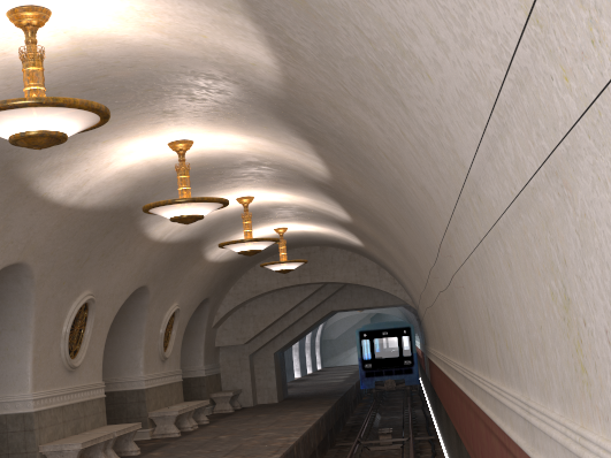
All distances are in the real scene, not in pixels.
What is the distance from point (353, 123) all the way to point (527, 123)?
15.3ft

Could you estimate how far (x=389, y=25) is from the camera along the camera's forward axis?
3978mm

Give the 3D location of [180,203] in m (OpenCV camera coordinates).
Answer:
(-1.39, -0.29, 11.27)

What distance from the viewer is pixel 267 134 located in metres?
10.9

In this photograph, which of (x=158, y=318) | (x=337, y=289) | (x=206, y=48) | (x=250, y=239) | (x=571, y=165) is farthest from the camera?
(x=337, y=289)

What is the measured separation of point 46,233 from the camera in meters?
12.5

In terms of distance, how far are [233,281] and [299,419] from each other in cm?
545

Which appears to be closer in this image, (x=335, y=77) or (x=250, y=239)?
(x=335, y=77)

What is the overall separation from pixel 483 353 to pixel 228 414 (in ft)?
60.8

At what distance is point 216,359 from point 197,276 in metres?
6.09

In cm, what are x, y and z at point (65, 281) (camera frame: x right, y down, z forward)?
(-337, 73, 1411)

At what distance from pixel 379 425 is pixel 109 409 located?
44.7 feet

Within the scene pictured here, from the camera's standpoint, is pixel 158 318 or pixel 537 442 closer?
pixel 537 442

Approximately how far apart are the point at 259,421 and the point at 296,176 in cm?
914

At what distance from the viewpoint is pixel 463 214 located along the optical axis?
5.27 metres

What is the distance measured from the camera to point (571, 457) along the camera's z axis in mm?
3444

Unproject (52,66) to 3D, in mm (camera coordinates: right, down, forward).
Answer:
(-2061, -1324, 8278)

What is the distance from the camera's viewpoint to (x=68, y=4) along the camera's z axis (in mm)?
6931

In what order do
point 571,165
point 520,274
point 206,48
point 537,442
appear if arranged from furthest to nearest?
1. point 206,48
2. point 537,442
3. point 520,274
4. point 571,165

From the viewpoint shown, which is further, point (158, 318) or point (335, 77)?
point (158, 318)

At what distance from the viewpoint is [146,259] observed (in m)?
17.3

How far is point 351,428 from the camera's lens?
97.3 feet

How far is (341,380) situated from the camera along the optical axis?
40.2 metres
